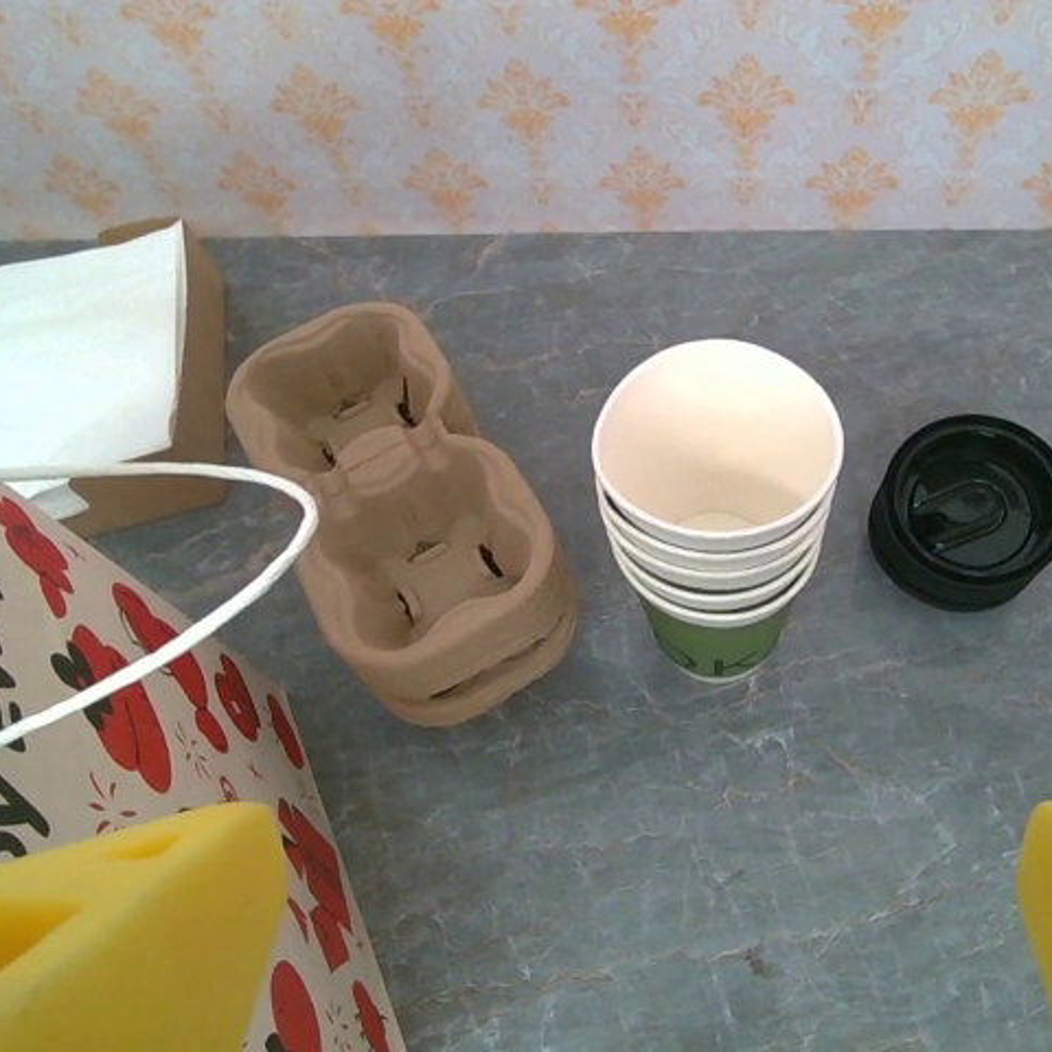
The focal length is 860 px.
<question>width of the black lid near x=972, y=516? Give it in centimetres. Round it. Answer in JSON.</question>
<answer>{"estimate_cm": 10}</answer>
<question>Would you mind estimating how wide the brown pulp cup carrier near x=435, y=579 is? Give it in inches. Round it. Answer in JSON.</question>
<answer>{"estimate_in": 4}</answer>
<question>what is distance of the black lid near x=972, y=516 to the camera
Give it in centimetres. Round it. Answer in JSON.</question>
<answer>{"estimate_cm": 43}</answer>
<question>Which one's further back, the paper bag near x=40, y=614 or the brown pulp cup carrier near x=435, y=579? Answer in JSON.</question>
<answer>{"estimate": "brown pulp cup carrier"}</answer>
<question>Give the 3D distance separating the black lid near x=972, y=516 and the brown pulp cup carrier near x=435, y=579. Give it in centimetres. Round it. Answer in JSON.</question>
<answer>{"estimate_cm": 27}</answer>
